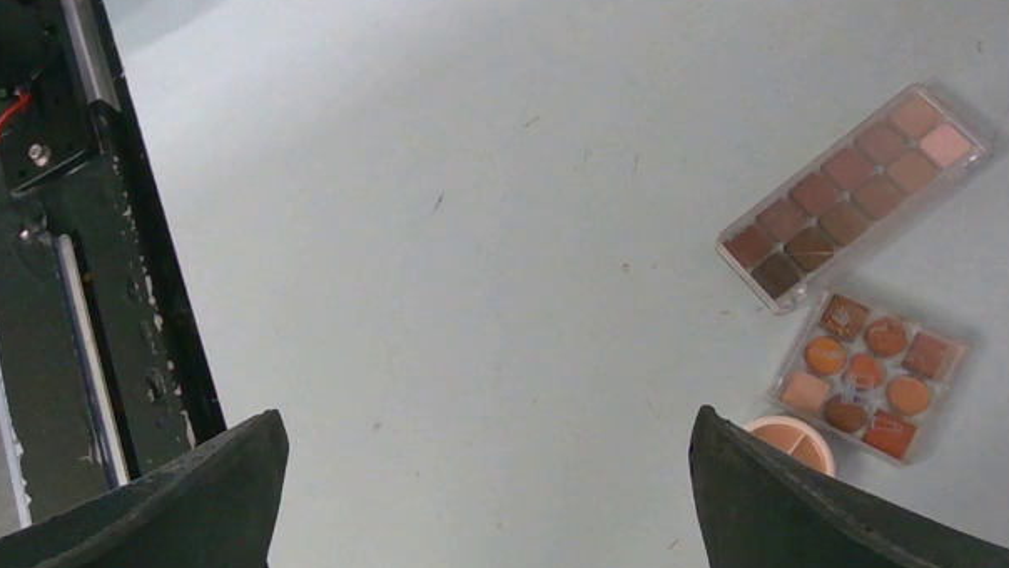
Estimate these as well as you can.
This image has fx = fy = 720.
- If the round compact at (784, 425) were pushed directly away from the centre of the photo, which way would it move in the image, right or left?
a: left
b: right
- b: right
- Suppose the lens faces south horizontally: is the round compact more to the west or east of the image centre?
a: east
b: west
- b: west
